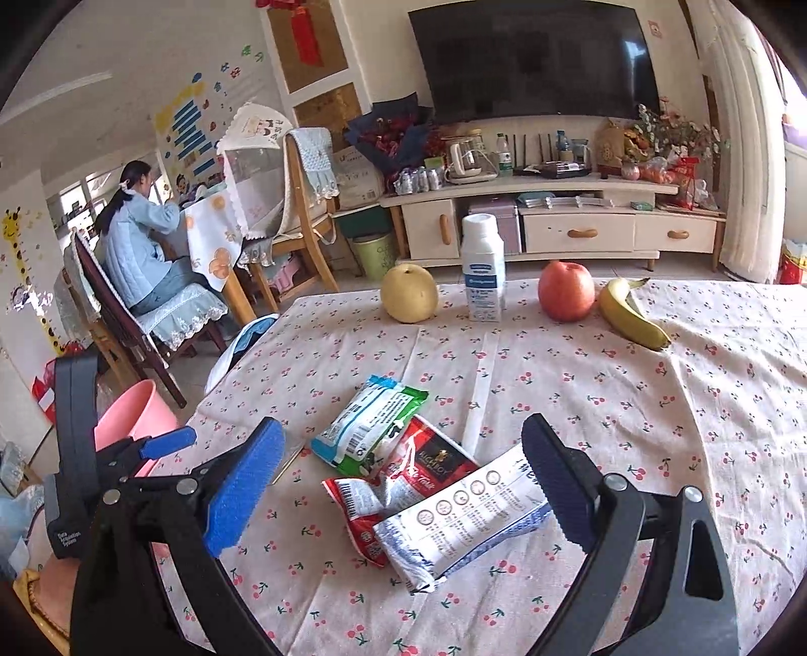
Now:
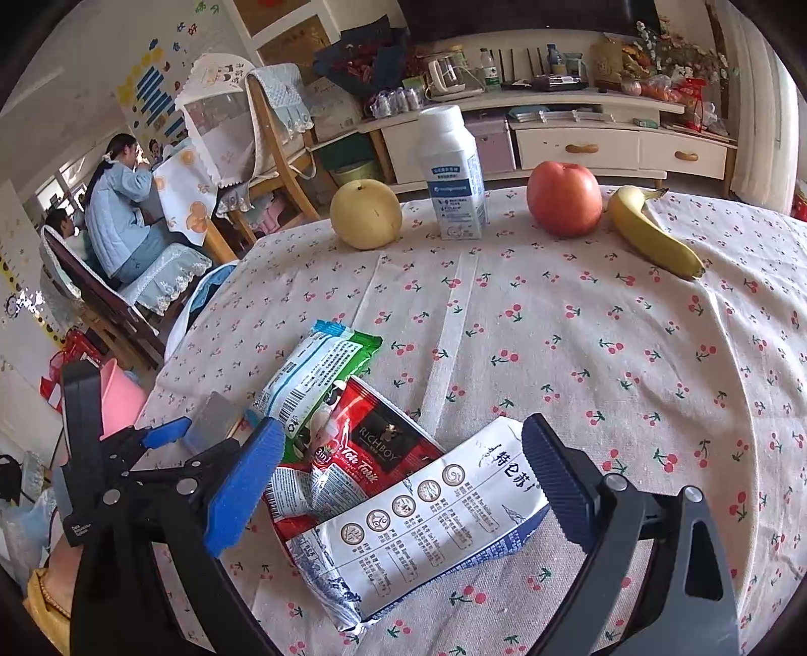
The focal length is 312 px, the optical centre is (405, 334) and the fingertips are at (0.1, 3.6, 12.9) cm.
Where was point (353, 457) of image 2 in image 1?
[414, 473]
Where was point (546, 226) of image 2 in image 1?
[550, 313]
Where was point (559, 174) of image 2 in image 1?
[562, 274]
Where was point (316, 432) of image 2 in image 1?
[387, 454]
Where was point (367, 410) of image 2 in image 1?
[426, 439]
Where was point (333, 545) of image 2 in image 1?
[411, 526]
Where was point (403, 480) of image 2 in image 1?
[460, 480]
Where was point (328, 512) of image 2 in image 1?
[396, 511]
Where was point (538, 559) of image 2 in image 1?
[551, 537]
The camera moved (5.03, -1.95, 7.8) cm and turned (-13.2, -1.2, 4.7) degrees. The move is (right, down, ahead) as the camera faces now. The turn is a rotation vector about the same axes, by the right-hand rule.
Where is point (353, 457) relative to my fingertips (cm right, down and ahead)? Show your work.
Match in image 1: (414, 473)
Lens distortion: too large to triangulate
Depth ≈ 17.3 cm
Right of the camera ≈ -3.1 cm
Down from the camera ≈ 7.3 cm
Offset = (right, down, depth) − fingertips = (-3.1, 7.3, 17.3) − (0.1, 3.6, 12.9) = (-3.2, 3.7, 4.4) cm
Would the fingertips close on that exact spot? no
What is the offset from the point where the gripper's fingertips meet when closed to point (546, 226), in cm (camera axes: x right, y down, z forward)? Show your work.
Match in image 1: (550, 313)
Lens distortion: too large to triangulate
Depth ≈ 26.5 cm
Right of the camera ≈ 13.5 cm
Down from the camera ≈ -10.4 cm
Offset = (right, down, depth) − fingertips = (13.5, -10.4, 26.5) − (0.1, 3.6, 12.9) = (13.4, -14.0, 13.6) cm
Would the fingertips close on that exact spot? no
